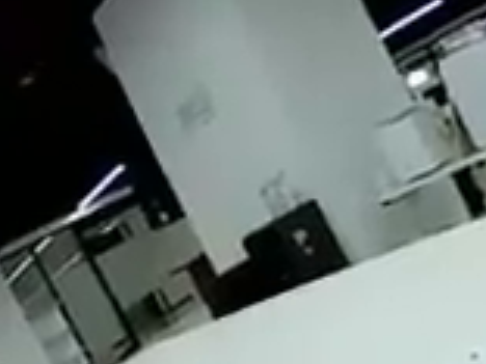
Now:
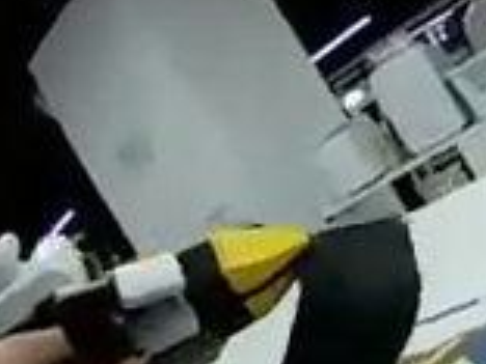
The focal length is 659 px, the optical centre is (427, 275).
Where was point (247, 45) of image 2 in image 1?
[316, 15]
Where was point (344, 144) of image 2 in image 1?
[408, 129]
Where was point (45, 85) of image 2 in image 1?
[107, 38]
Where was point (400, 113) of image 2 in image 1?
[467, 102]
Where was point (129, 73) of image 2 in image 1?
[194, 34]
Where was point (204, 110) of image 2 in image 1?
[267, 80]
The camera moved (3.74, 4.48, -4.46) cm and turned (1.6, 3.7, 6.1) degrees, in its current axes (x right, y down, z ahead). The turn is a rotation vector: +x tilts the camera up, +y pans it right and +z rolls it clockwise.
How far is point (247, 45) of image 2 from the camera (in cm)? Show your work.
In image 1: (316, 15)
Lens distortion: too large to triangulate
Depth ≈ 324.8 cm
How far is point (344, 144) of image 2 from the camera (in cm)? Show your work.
In image 1: (408, 129)
Lens distortion: small
Without the rotation = (408, 129) rotated by (-1.6, -3.7, -6.1) degrees = (351, 153)
Disparity in y = 153 − 144 = 9 px, too small to triangulate
Depth ≈ 274.3 cm
